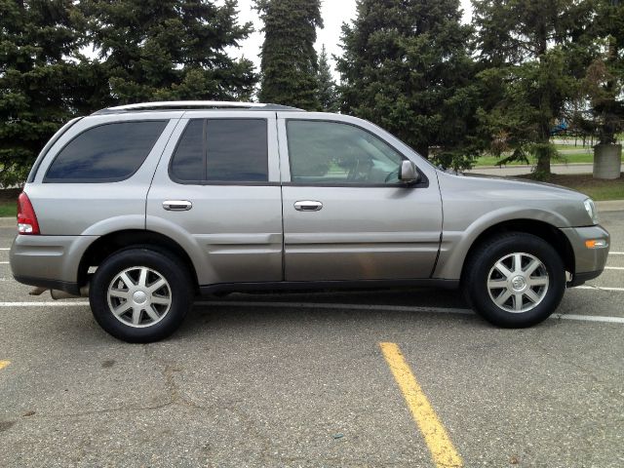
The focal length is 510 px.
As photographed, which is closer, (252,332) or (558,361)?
(558,361)

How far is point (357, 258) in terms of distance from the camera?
3963mm

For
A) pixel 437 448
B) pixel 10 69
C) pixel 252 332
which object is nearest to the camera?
pixel 437 448

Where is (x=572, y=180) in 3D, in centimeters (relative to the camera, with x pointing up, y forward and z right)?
(155, 1484, 762)

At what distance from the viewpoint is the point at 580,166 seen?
24875 mm

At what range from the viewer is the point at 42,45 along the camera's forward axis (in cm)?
1355

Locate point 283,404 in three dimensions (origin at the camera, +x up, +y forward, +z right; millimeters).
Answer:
(-1000, 2986, -169)

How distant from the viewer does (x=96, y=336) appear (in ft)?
13.7

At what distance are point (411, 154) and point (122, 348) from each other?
273 centimetres

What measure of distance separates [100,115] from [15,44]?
36.3ft

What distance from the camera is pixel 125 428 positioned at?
9.03 ft

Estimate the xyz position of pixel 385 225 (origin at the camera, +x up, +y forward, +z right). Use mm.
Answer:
(64, 3938, 571)

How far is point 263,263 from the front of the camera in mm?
3934

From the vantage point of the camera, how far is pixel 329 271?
3998mm

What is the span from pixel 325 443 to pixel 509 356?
1.70 metres

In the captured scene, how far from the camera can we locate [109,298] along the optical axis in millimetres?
3893

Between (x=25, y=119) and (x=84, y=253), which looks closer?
(x=84, y=253)

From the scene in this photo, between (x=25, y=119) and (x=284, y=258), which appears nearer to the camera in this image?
(x=284, y=258)

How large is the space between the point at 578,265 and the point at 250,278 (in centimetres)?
264

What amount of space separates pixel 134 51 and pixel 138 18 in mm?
991

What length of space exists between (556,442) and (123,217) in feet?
10.3

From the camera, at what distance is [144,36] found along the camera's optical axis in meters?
14.0

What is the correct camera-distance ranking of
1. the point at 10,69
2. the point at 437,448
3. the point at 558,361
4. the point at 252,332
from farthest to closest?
the point at 10,69 → the point at 252,332 → the point at 558,361 → the point at 437,448
